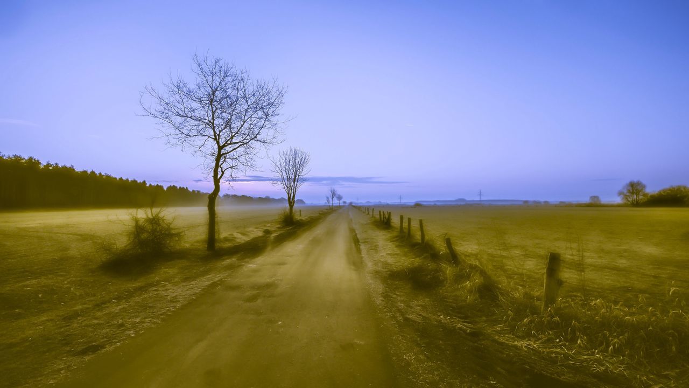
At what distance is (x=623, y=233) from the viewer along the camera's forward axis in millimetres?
25594

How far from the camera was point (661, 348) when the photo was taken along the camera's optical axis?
4414mm

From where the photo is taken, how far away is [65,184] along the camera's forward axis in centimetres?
7825

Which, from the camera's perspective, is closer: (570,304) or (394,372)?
(394,372)

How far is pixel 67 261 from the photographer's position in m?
11.2

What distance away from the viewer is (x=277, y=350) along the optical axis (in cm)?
451

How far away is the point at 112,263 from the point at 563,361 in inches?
524

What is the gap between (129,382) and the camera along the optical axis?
12.0 feet

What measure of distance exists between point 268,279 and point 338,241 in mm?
9533

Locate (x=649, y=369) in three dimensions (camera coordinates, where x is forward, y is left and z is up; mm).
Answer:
(4070, -4244, -2434)

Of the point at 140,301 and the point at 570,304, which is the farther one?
the point at 140,301

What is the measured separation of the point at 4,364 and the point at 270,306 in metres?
3.98

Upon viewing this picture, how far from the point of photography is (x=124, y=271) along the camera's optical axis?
10.0m

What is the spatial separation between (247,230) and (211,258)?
10.9m

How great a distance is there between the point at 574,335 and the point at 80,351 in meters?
8.10

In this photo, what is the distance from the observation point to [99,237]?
722 inches

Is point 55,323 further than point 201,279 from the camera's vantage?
No

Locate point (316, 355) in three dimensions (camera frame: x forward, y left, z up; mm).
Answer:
(4391, 424, -2416)

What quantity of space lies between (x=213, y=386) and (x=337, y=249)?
37.4ft

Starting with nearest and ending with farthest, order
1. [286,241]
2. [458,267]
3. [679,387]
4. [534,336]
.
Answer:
1. [679,387]
2. [534,336]
3. [458,267]
4. [286,241]

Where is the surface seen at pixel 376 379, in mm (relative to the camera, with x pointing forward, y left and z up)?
(3758, -411, -2379)

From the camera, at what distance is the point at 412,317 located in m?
6.17

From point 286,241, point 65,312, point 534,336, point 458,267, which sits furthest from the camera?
point 286,241
